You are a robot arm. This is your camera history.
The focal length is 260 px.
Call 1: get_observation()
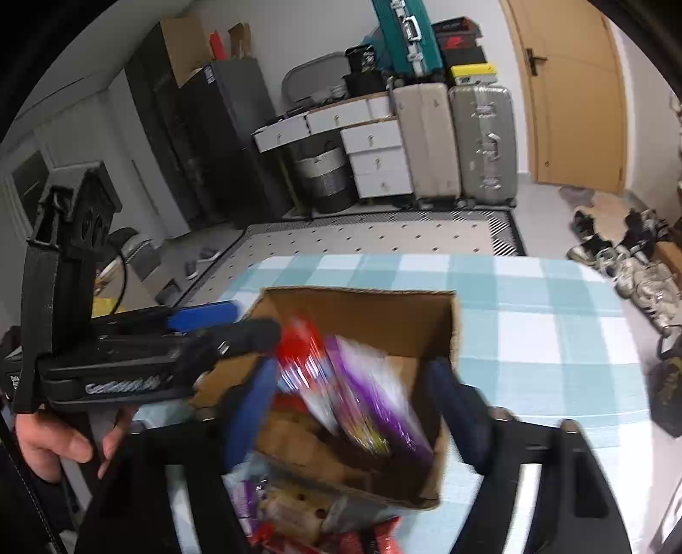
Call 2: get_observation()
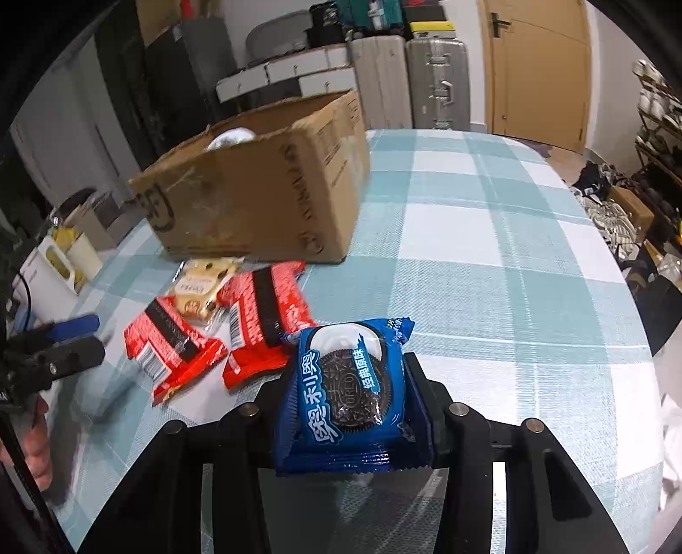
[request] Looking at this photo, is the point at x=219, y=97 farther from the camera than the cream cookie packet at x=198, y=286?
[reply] Yes.
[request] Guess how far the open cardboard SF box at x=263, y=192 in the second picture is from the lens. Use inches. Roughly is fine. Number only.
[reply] 6
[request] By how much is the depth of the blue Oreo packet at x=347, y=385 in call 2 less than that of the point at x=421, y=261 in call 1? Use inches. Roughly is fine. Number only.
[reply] 12
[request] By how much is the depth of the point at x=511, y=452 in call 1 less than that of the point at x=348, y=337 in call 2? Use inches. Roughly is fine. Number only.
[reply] 2
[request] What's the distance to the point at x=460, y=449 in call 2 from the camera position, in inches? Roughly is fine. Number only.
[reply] 2
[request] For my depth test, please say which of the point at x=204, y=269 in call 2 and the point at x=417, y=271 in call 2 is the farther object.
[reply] point at x=204, y=269 in call 2
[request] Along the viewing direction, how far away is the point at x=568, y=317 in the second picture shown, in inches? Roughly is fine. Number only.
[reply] 5
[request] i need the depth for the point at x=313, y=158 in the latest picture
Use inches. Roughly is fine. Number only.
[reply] 5
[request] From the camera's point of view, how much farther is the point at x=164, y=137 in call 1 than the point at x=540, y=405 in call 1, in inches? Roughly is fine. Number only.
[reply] 66
